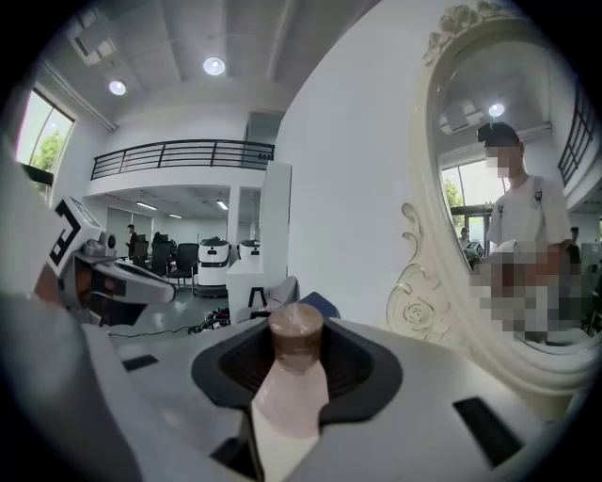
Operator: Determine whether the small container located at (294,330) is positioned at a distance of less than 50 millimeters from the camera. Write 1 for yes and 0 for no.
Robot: 0
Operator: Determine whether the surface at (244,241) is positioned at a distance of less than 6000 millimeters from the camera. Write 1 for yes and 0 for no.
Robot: 1
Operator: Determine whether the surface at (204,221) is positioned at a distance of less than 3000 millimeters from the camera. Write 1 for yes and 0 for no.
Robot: 0
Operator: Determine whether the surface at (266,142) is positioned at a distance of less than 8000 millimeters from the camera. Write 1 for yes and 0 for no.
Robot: 1
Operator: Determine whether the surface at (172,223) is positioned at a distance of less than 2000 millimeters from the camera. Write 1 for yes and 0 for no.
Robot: 0
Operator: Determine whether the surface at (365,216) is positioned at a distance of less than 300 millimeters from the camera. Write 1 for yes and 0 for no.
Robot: 0
